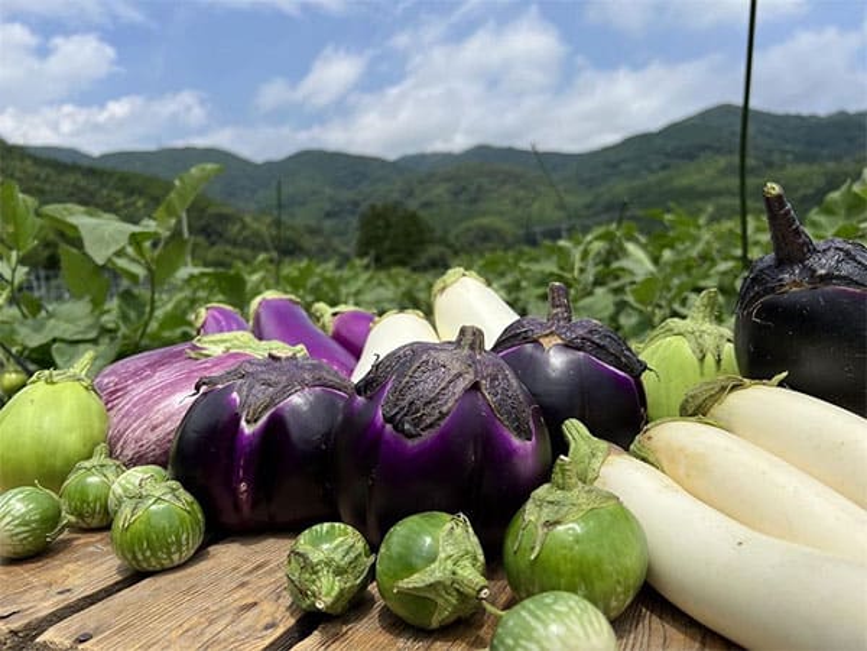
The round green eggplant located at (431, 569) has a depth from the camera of 50.3 cm.
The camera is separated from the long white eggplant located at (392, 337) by 78.9 cm.
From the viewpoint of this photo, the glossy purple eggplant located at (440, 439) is 55.3 cm away.
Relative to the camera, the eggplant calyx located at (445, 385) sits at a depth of 56.1 cm.
